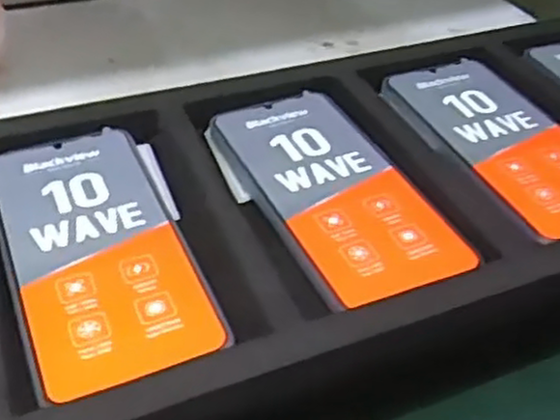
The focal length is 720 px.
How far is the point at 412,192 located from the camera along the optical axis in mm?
378

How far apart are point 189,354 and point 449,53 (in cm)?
29.5

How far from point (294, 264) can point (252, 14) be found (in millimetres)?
383

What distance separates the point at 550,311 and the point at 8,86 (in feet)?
1.366

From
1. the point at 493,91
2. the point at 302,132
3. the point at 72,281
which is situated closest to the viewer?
the point at 72,281

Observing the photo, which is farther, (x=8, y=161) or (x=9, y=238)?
(x=8, y=161)

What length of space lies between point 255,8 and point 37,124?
326mm

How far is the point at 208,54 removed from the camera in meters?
0.607

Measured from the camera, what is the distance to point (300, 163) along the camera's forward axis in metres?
0.398

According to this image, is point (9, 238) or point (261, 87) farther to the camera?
point (261, 87)

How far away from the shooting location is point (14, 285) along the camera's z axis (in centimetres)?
32.2

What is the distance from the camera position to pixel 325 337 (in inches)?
11.33

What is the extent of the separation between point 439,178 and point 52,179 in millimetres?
205

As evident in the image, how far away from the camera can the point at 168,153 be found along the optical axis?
0.408 metres

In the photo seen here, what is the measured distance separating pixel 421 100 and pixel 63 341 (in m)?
0.262

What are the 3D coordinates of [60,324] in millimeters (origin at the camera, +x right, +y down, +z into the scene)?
(-92, 48, 308)

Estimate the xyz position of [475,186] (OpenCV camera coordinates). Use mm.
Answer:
(105, -13, 387)

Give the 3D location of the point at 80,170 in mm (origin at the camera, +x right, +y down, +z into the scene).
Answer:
(-105, -21, 386)

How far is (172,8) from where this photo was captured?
2.269 feet

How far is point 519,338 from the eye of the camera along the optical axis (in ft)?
1.139

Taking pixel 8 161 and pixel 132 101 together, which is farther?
pixel 132 101

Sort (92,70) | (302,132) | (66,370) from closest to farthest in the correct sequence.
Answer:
(66,370) < (302,132) < (92,70)

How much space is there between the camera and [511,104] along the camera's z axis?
1.467 feet
